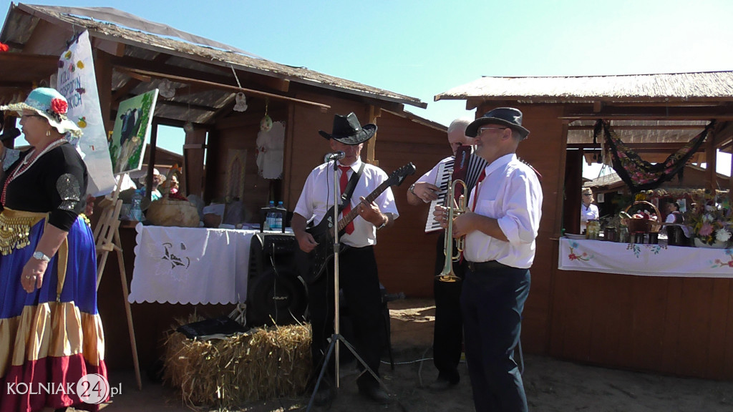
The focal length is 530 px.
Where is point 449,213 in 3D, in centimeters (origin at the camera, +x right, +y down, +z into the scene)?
(47, 4, 296)

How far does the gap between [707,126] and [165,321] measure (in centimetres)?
606

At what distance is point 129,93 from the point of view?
6.77 m

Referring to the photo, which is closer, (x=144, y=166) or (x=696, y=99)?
(x=696, y=99)

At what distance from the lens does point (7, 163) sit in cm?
473

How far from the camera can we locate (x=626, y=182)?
6.16 metres

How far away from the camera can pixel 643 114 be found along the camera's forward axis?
214 inches

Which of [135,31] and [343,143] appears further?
[135,31]

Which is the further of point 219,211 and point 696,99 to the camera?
point 219,211

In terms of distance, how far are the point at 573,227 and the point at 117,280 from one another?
21.8ft

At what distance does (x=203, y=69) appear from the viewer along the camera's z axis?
5.71 m

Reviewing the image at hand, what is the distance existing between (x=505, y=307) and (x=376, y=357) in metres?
1.44

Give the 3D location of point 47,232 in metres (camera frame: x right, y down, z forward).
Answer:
(-1.91, 0.16, 3.14)

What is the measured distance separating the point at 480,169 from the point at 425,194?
432 mm

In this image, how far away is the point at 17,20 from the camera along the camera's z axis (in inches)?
222

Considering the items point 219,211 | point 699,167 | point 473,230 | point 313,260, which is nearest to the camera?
point 473,230

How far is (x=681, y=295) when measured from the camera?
201 inches

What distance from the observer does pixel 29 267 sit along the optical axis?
312 centimetres

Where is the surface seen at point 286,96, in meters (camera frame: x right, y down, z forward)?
(-0.91, -1.25, 6.00)

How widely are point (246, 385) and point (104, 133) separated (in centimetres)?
214

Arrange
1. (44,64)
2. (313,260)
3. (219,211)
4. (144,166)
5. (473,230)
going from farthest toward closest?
(144,166) → (219,211) → (44,64) → (313,260) → (473,230)

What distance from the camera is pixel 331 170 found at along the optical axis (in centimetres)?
410

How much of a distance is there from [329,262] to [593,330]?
10.1 ft
